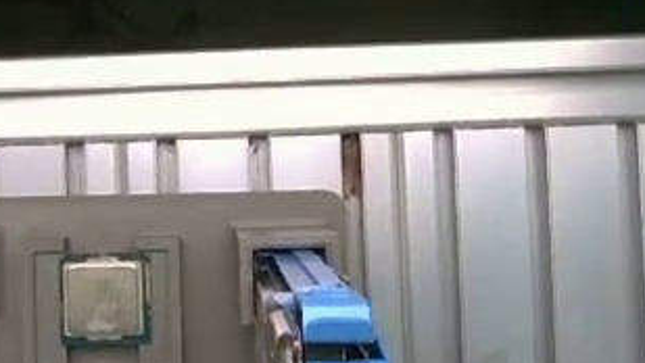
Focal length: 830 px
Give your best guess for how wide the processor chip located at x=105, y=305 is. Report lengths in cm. 3.4 centimetres
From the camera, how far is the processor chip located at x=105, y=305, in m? 0.335 metres
